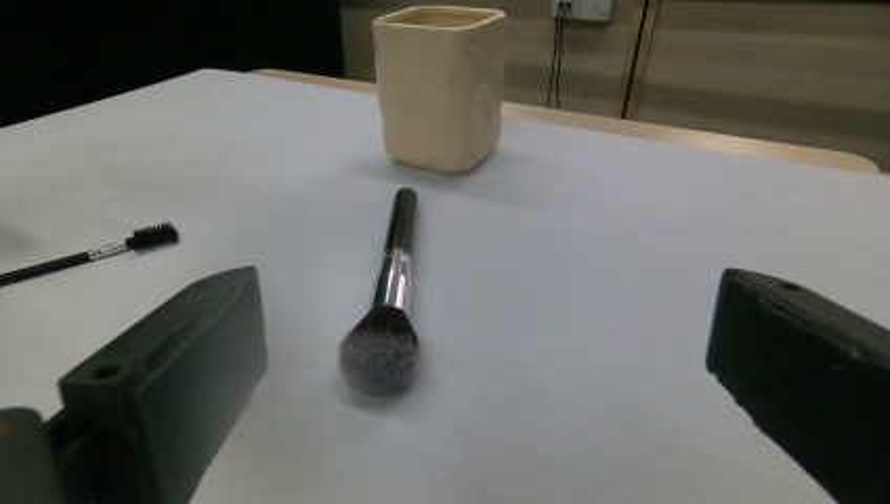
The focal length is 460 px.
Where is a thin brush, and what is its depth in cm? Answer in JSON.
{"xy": [152, 236], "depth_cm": 29.1}
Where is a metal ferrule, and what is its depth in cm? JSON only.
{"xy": [393, 282], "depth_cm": 23.4}
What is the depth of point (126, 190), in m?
0.356
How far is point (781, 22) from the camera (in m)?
1.160
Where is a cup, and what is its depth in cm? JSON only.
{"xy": [439, 45], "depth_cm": 29.9}
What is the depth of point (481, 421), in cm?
18.5
